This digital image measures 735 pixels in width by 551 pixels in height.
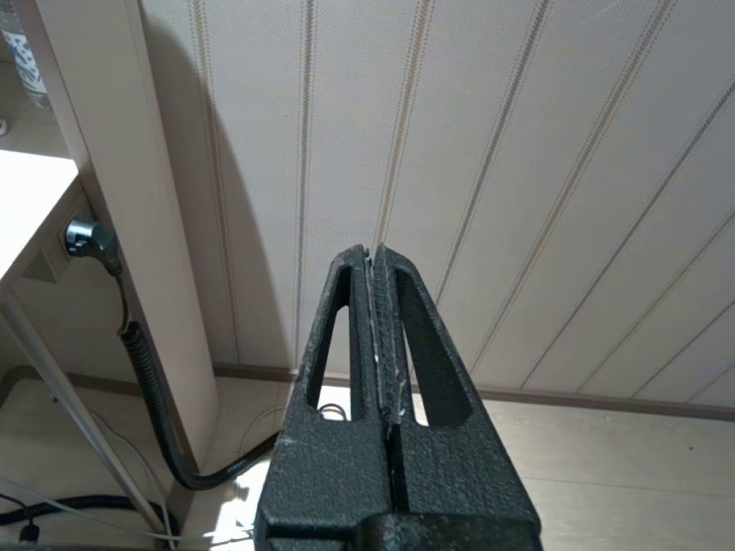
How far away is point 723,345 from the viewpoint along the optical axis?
2.791 feet

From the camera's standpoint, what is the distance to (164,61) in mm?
533

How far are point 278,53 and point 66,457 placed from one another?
2.828 feet

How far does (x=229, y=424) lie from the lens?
3.272ft

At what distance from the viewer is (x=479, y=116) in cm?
56.6

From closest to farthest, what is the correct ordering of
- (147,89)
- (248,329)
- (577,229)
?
(147,89) → (577,229) → (248,329)

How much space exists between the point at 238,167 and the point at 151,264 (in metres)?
0.161

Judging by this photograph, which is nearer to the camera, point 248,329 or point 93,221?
point 93,221

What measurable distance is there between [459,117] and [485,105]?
29 millimetres

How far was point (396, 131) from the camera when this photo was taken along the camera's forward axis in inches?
23.15

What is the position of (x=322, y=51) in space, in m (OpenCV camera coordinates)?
(-0.046, -0.226, 0.522)

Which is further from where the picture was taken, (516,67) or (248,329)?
(248,329)

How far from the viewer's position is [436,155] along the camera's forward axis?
607 mm

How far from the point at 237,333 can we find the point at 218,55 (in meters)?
0.535

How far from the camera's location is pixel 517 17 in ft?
1.596

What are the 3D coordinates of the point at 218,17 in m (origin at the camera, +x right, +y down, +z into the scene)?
(-0.147, -0.254, 0.498)

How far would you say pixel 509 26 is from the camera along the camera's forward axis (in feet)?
1.617

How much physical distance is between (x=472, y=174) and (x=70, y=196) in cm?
43.2

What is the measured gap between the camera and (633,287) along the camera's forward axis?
2.487 ft

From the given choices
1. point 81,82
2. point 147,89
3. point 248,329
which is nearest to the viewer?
point 81,82

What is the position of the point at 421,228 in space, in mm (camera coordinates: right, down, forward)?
(70, -62, 696)

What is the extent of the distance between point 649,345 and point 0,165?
92.6cm

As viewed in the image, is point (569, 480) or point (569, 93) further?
point (569, 480)
